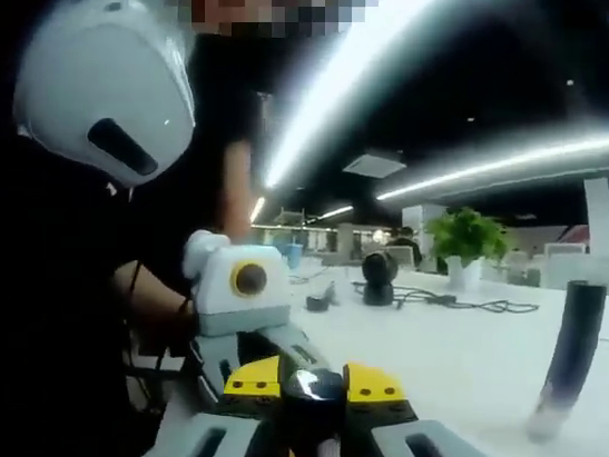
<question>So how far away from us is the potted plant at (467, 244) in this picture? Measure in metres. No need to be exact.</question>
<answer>0.66 metres</answer>
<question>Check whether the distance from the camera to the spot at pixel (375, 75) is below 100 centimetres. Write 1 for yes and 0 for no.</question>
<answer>0</answer>
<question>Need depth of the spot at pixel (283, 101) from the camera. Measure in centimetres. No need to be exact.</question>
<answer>251 centimetres</answer>
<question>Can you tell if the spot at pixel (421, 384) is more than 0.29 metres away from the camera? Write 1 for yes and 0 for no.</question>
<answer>0</answer>
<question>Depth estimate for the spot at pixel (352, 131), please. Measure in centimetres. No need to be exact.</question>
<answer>312 centimetres</answer>
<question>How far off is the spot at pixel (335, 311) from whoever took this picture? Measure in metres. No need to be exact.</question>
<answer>0.50 metres</answer>
